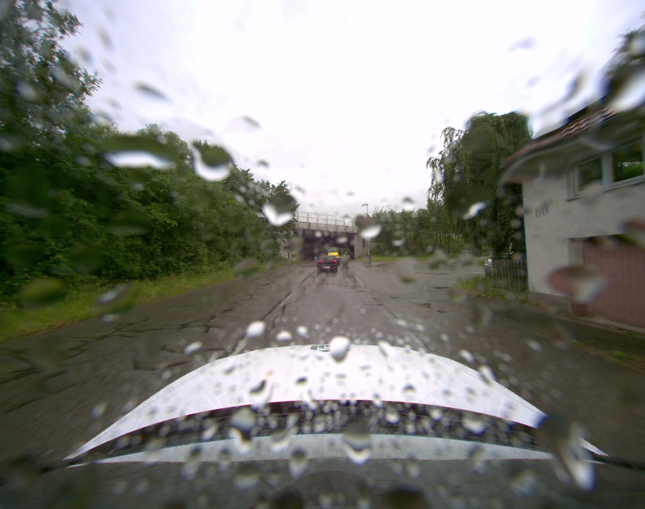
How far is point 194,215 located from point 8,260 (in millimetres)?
6838

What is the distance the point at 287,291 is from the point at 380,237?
48657mm

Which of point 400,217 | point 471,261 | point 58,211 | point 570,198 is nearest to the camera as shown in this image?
point 570,198

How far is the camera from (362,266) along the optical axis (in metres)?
27.7

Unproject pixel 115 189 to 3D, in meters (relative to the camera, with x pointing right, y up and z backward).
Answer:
(-9.01, 2.67, -10.27)

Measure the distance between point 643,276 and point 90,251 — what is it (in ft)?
49.1

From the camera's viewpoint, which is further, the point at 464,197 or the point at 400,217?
the point at 400,217

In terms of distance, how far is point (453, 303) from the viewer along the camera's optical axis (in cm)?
690

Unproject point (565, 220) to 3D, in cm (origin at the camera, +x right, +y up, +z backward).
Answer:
(600, 81, -606)

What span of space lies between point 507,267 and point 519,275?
54 centimetres

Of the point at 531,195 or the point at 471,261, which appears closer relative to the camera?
the point at 531,195

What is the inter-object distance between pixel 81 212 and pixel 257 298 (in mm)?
7157

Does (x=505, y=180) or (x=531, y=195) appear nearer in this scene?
(x=531, y=195)

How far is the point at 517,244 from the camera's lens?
28.2ft

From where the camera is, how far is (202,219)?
55.3 ft

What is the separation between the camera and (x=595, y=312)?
567 cm

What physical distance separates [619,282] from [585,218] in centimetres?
151

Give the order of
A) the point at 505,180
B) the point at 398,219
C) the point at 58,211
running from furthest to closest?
1. the point at 398,219
2. the point at 58,211
3. the point at 505,180

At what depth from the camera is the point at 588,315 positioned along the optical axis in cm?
586

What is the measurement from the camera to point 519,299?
7.35 m

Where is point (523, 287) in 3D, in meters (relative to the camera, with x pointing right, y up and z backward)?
(6.16, -1.06, -7.58)

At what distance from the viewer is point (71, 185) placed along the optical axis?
9.12 meters

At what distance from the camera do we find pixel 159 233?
12.4 metres
